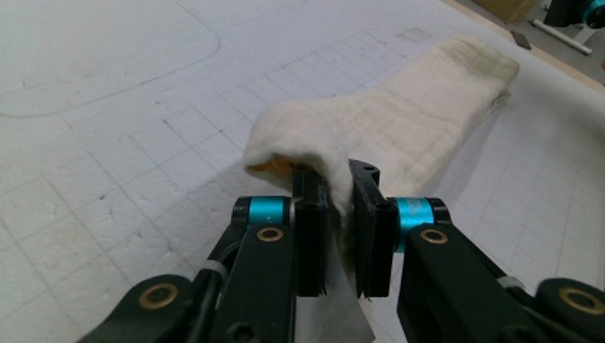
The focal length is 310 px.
Is it the case that point (221, 265) lies farther from the camera than point (147, 180)? (Y/N)
Answer:
N.
At which pixel can you see the cloth, and how far away, in cm?
Answer:
(371, 136), 19 cm
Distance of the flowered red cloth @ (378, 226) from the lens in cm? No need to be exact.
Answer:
Not in frame.
Guess how far point (110, 170) is from the lens. Report lengths in cm. No need to be exact.
Answer:
14
